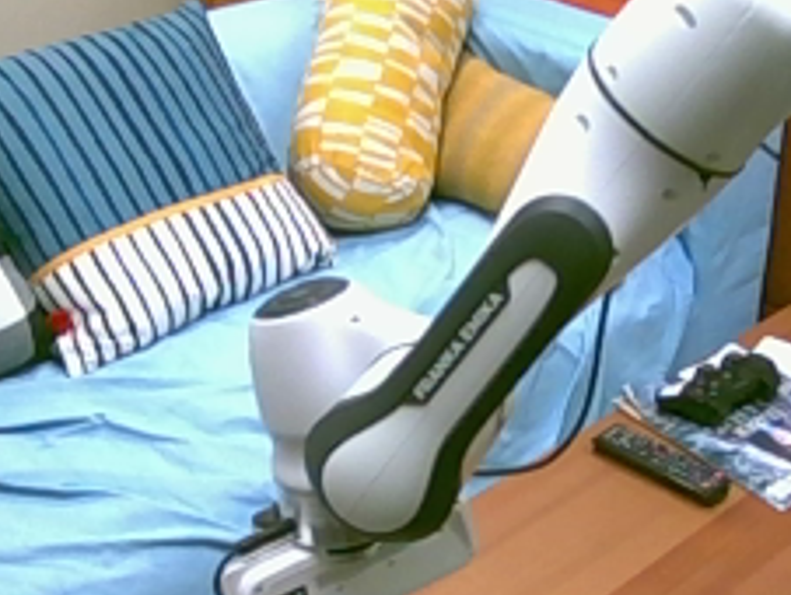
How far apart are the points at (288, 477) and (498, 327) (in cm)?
24.3
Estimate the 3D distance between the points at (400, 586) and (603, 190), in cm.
39.1
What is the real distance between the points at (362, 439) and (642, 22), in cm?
28.9
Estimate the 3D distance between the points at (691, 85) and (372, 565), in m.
0.44
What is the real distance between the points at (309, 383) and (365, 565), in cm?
16.6
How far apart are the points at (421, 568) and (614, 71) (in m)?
0.43
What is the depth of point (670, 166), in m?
0.78
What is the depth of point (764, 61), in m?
0.75
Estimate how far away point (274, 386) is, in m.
0.93
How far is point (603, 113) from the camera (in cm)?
77.5
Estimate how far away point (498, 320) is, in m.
0.80
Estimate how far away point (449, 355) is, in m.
0.81
